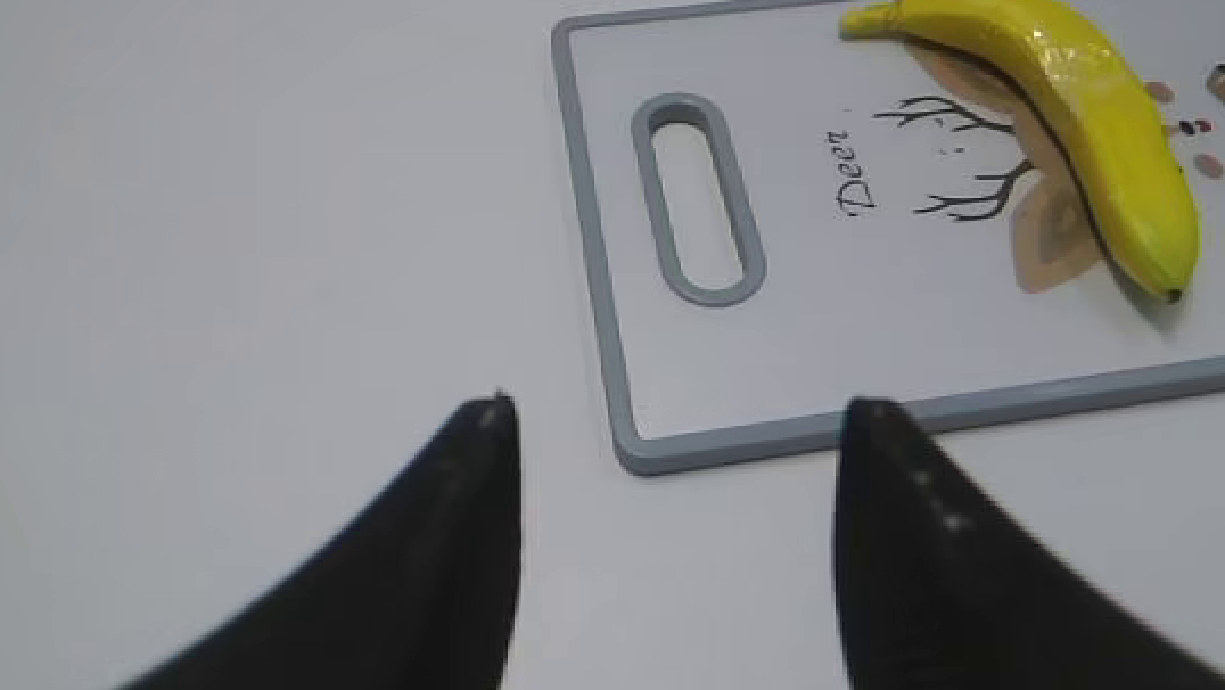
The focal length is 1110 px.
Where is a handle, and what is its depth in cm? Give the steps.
Position in the image: (668, 108)
Edges: (651, 211), (743, 188)
Span in pixels = sqrt((743 - 651)^2 + (211 - 188)^2) = 95 px
True span: about 3.8 cm
Depth = focal length * true span / span in pixels = 1110 * 3.8 / 95 = 44.4 cm
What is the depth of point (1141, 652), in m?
0.074
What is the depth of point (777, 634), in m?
0.337
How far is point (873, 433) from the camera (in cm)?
10.7
